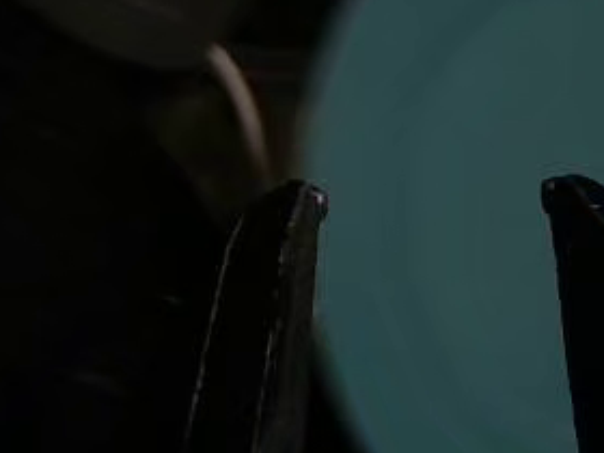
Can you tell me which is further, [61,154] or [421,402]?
[61,154]

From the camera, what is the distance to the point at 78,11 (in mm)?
381

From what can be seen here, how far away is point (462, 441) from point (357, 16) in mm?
92

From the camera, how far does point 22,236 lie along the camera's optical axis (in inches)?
11.34

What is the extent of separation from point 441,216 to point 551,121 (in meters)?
0.044

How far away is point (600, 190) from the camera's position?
0.105 metres

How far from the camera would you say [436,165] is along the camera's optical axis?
0.206 metres

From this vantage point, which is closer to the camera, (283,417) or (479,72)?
(283,417)

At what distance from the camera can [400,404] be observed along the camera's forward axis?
0.605ft

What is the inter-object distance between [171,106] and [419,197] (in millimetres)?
281

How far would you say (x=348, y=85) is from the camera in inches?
7.15

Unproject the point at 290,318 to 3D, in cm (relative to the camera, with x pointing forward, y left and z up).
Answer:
(8.5, 0.1, -0.8)

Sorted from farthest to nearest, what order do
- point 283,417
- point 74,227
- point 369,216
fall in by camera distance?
1. point 74,227
2. point 369,216
3. point 283,417

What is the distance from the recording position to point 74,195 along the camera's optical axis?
318mm

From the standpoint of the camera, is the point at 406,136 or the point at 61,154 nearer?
the point at 406,136

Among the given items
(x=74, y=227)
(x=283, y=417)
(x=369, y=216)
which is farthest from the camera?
(x=74, y=227)

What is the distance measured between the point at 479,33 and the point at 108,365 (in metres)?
0.142

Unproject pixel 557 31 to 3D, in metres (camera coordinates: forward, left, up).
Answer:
(0.225, -0.067, 0.051)

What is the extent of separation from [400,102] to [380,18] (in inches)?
0.78

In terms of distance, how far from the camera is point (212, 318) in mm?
83

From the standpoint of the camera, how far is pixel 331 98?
7.03 inches

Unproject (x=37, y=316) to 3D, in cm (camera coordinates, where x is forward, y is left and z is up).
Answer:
(26.7, 7.6, -2.5)

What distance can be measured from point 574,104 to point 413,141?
2.23 inches
